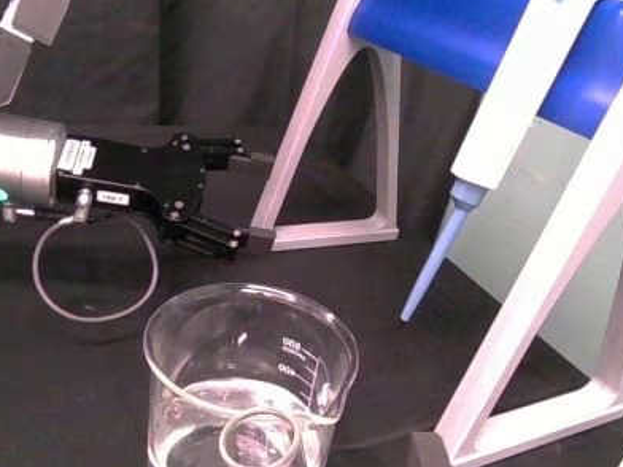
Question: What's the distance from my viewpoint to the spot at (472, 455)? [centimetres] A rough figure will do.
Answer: 39cm

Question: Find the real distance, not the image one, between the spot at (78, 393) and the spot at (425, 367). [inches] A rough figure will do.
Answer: 10in

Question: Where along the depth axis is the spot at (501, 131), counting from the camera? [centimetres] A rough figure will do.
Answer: 35cm

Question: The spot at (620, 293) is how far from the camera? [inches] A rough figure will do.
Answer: 16in

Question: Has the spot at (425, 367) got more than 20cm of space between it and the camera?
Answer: Yes

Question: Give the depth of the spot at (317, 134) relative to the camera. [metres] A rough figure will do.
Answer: 0.97m

